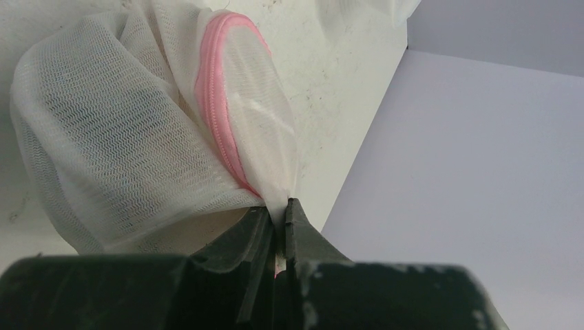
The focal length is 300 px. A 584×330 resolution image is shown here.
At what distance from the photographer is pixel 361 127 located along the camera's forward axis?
732mm

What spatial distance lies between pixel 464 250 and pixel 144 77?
74.2 centimetres

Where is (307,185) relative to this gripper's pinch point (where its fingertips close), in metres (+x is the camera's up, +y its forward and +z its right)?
(-0.017, 0.438, 0.039)

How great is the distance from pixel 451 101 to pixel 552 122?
0.219 metres

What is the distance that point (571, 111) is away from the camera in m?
0.675

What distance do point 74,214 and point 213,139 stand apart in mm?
66

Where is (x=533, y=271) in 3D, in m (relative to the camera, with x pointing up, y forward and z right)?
(-0.214, 0.610, 0.504)

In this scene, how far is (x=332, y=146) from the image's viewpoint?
620mm

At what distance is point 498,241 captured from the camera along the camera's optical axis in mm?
647

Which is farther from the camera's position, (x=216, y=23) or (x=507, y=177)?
(x=507, y=177)

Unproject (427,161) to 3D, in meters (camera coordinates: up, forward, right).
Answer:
(0.018, 0.756, 0.349)

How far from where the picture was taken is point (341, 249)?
2.511ft

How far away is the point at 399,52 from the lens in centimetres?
78.4

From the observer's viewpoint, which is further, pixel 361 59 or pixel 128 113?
pixel 361 59

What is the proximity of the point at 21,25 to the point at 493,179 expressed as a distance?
32.36 inches

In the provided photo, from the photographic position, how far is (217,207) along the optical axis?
0.389ft

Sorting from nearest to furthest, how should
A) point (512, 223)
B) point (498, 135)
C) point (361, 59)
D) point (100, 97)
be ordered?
point (100, 97), point (361, 59), point (512, 223), point (498, 135)

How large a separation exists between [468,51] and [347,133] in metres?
0.425

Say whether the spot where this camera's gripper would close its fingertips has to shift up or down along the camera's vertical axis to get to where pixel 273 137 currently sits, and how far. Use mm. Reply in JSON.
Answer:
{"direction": "up", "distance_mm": 32}

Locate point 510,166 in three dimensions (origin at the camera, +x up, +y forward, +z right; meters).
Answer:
(0.005, 0.684, 0.511)

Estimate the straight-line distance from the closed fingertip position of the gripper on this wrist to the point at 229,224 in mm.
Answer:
32

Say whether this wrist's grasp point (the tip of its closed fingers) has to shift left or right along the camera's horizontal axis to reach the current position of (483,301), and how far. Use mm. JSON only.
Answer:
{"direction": "right", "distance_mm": 25}

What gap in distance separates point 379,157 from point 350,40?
36.8 cm

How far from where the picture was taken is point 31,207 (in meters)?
0.205

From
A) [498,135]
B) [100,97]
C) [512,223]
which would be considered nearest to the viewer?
[100,97]

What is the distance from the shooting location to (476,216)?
0.677 metres
